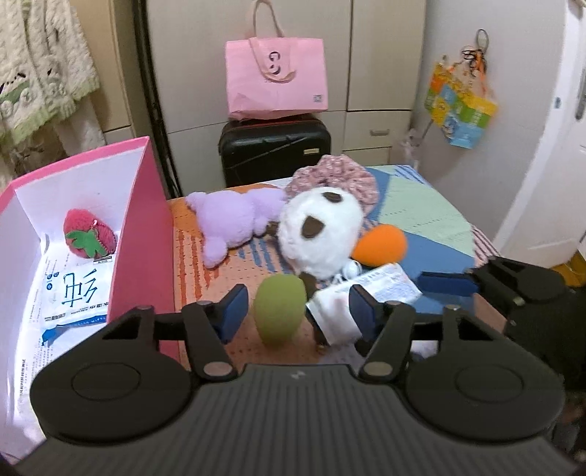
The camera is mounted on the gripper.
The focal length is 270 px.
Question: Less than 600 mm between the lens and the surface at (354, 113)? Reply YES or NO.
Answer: NO

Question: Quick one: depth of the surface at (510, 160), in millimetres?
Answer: 621 mm

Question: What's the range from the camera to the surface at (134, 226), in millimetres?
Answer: 152 mm

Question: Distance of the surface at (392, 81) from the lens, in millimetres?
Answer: 959 mm

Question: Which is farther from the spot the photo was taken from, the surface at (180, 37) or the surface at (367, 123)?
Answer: the surface at (367, 123)

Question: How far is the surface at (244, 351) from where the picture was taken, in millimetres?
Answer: 189 mm

